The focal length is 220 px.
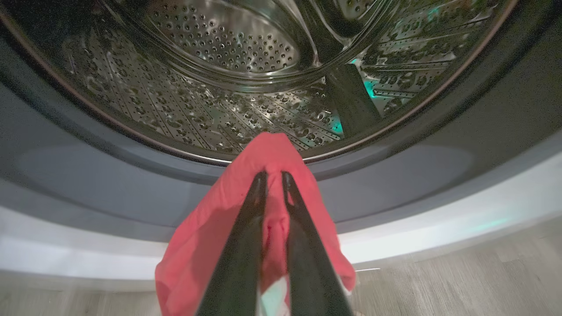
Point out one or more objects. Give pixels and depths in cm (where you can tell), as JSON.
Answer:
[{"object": "steel drum", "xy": [228, 48]}, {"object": "grey rubber seal", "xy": [88, 175], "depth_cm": 15.1}, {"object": "red garment", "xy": [272, 151]}]

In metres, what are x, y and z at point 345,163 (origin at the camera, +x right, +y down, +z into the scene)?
(0.073, 0.014, 0.238)

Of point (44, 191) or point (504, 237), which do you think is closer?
point (44, 191)

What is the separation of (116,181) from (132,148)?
3.7cm

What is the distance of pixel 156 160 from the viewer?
0.684 feet

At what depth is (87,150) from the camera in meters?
0.16

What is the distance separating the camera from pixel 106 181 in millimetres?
161

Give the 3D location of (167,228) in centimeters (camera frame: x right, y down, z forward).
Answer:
(-9.4, 6.5, 18.2)

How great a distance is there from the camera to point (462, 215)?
178 mm

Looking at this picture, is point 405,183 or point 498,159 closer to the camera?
point 498,159

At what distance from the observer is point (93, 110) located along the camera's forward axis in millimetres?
170

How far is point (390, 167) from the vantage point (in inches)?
7.81

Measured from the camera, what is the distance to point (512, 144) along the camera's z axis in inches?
4.62

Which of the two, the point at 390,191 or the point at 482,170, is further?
the point at 390,191

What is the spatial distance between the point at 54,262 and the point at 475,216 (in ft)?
1.21

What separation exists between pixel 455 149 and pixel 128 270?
1.049ft

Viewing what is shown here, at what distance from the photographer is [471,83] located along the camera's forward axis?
0.472 ft

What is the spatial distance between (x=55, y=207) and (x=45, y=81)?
0.09 meters
